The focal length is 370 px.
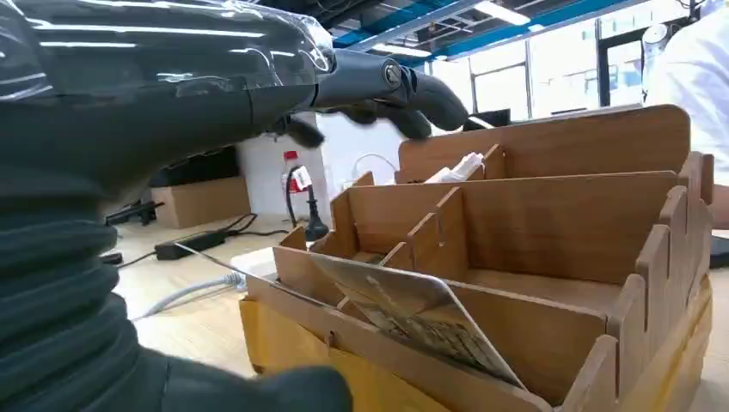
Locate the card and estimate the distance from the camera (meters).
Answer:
(416, 316), 0.105 meters

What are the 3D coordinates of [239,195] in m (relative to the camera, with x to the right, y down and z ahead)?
(-0.394, -0.038, 1.101)

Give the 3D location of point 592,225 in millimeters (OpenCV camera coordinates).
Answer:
(107, 8, 177)

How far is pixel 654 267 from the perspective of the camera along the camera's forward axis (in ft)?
0.383

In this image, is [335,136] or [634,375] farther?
[335,136]

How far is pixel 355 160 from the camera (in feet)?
1.825

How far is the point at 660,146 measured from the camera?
17.8 cm

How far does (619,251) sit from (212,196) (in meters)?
1.050

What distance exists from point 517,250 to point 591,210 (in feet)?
0.143

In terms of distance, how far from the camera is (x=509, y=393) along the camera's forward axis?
0.098m

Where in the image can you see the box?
(551, 223)

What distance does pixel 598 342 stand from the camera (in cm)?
9.9

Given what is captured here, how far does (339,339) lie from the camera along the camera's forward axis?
0.521 feet

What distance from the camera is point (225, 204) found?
42.34 inches

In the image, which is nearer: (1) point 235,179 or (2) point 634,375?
(2) point 634,375

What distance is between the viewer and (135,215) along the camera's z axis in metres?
1.162

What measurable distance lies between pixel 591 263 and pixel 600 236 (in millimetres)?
15

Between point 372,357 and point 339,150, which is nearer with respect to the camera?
point 372,357
